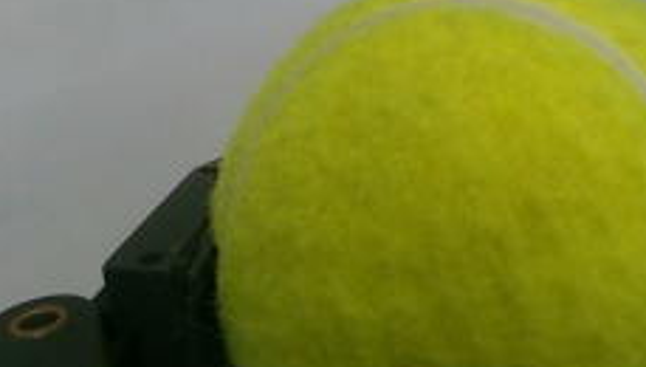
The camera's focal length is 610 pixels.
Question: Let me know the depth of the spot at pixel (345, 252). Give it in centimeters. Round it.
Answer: 6 cm

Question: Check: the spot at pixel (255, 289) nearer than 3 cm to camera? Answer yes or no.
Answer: no

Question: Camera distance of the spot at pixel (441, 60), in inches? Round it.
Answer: 2 in

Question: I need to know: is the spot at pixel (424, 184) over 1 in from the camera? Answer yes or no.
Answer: yes

